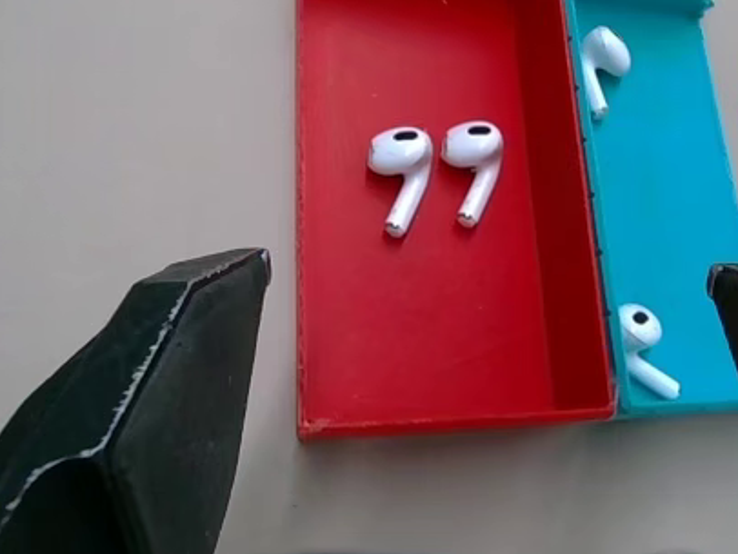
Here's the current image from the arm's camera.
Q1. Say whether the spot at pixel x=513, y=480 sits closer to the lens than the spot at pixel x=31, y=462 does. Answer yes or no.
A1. no

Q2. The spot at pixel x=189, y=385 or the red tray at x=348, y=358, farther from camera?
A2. the red tray at x=348, y=358

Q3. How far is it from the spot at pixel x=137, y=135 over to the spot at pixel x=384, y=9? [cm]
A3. 9 centimeters

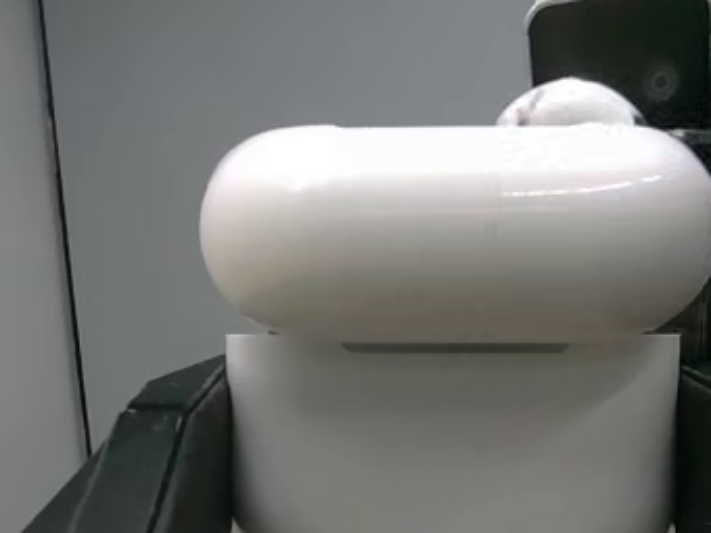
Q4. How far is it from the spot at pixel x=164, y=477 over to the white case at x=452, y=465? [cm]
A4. 3 centimeters

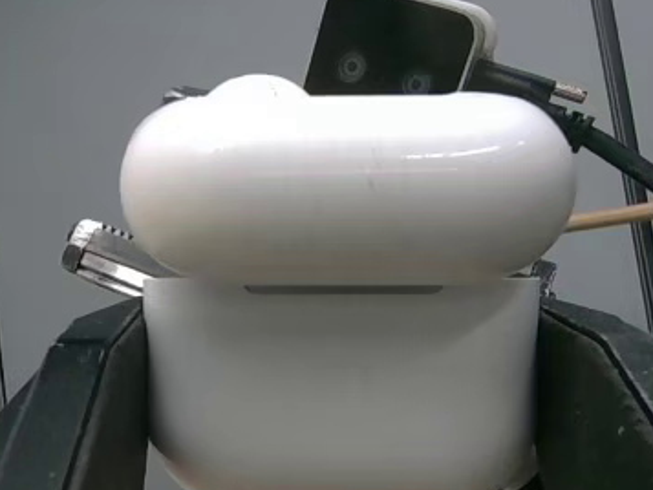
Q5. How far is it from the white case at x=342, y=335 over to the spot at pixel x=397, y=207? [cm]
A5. 2 centimeters

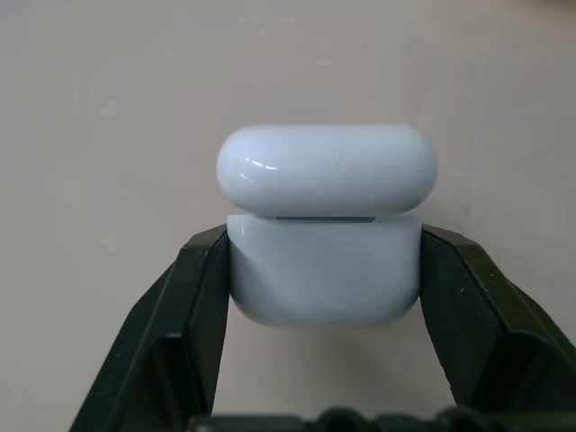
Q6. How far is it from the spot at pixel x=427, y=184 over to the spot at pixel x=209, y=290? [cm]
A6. 5 centimeters

